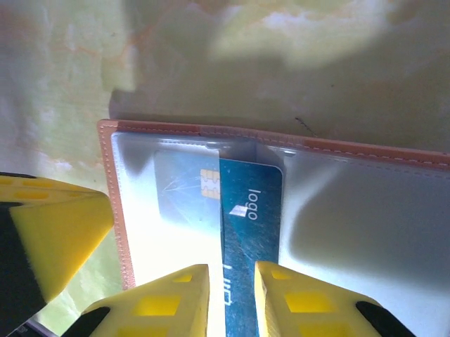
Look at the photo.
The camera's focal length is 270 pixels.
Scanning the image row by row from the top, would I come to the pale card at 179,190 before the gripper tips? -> yes
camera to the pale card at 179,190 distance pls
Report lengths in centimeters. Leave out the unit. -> 11
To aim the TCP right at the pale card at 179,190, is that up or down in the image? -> up
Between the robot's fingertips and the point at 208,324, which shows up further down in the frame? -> the point at 208,324
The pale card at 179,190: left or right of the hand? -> left
